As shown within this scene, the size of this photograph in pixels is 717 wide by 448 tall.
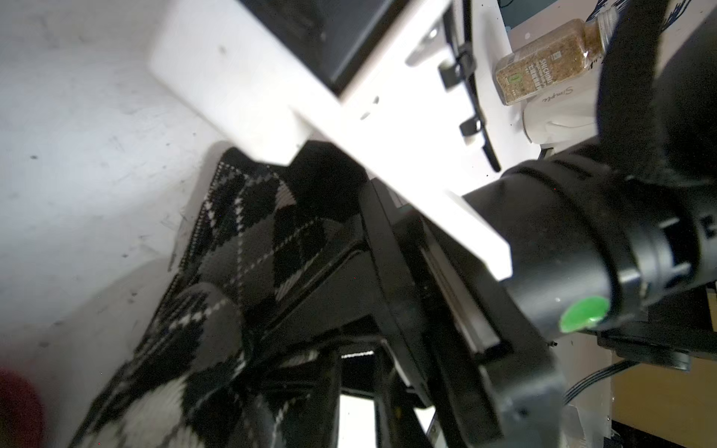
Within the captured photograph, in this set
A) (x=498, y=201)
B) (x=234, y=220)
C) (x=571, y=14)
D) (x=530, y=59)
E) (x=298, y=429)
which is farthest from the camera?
(x=571, y=14)

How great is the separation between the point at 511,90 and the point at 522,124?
8.3cm

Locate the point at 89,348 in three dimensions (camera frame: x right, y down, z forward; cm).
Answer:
(-9.4, 4.2, 8.8)

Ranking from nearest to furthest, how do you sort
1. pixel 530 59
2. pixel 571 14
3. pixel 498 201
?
pixel 498 201 → pixel 530 59 → pixel 571 14

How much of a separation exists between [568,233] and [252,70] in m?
0.088

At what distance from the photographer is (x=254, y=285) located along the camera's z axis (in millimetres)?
111

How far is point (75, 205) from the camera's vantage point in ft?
0.285

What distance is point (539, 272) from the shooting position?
7.2cm

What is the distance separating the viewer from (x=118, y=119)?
9.5cm

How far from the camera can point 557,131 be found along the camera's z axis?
35.6 centimetres

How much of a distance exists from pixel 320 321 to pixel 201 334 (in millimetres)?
41

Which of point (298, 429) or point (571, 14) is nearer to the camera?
point (298, 429)

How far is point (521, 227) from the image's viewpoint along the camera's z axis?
0.250ft

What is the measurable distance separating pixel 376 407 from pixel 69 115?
137 millimetres

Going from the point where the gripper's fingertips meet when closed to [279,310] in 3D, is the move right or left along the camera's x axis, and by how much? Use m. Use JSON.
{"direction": "left", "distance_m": 0.030}

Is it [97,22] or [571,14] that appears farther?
[571,14]

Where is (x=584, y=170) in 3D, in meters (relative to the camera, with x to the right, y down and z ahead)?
(0.073, -0.014, 0.081)

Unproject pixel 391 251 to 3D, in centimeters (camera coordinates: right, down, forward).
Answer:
(1.1, 1.0, 8.0)

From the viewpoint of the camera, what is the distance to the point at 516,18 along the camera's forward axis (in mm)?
412

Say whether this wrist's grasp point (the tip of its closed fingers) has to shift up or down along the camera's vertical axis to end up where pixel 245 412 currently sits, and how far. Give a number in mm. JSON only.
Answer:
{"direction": "down", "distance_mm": 20}

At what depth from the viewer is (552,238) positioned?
0.073 metres

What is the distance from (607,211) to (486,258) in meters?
0.040

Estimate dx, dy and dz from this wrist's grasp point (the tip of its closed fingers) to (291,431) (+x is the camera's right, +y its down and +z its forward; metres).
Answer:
(-0.027, 0.033, 0.012)

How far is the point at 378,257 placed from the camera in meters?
0.079

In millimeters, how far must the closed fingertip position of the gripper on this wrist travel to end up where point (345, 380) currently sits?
14

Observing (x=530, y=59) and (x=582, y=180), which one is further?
(x=530, y=59)

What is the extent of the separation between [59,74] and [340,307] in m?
0.121
